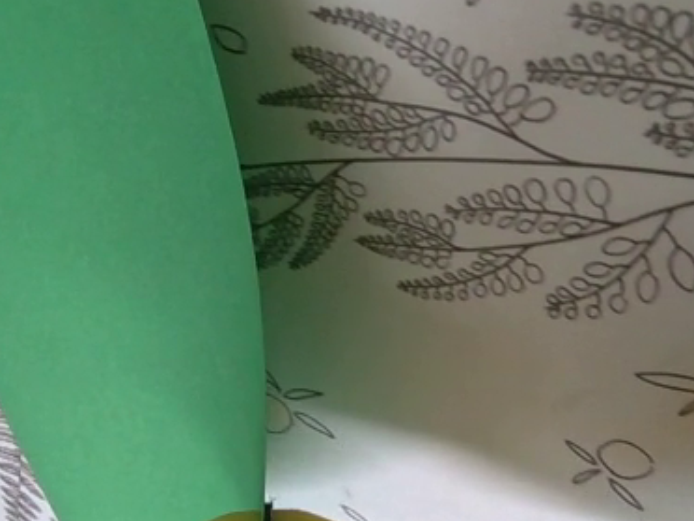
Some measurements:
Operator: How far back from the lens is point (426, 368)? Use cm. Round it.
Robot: 10 cm
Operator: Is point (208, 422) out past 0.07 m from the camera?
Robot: Yes
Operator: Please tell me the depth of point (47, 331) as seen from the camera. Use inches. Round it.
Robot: 5 in
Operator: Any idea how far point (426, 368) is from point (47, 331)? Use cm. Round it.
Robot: 7 cm
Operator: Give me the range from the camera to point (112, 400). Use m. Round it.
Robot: 0.13 m
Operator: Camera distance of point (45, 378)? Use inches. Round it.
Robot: 5 in
